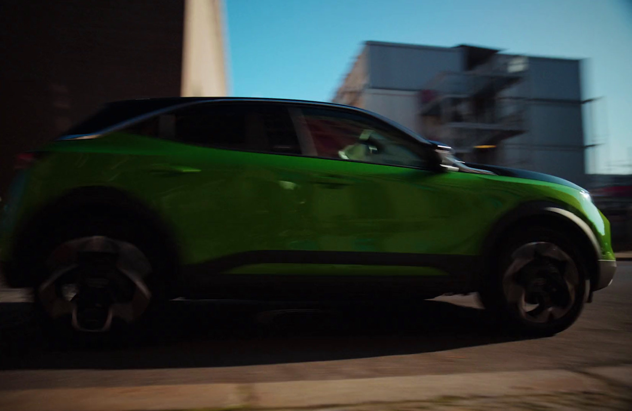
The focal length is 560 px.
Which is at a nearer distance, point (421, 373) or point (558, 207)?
point (421, 373)

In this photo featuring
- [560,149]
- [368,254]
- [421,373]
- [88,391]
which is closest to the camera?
[88,391]

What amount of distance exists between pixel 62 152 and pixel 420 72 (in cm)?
2565

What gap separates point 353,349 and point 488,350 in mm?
904

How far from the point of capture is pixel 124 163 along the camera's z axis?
356cm

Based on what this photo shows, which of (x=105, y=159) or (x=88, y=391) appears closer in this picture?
(x=88, y=391)

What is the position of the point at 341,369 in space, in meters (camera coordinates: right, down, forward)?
(0.14, 0.95, 3.21)

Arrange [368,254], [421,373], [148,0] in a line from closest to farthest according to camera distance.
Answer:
[421,373] → [368,254] → [148,0]

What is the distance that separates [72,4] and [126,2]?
66.8 inches

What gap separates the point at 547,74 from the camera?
3186 cm

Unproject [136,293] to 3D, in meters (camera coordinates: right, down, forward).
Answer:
(-1.13, 0.55, 3.50)

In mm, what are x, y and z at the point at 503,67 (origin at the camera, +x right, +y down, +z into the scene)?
(8914, -6556, 26438)

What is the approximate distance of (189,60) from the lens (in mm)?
18750

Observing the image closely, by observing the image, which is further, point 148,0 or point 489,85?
point 489,85

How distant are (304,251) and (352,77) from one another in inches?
1021

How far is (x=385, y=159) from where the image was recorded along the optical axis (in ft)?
13.2

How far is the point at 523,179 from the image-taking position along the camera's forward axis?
415 centimetres

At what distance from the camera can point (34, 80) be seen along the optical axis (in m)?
17.4

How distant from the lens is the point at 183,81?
17.6 metres

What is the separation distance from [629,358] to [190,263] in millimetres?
2845

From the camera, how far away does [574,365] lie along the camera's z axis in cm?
334

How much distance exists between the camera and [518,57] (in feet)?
88.9

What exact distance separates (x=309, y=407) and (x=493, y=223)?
6.99 ft
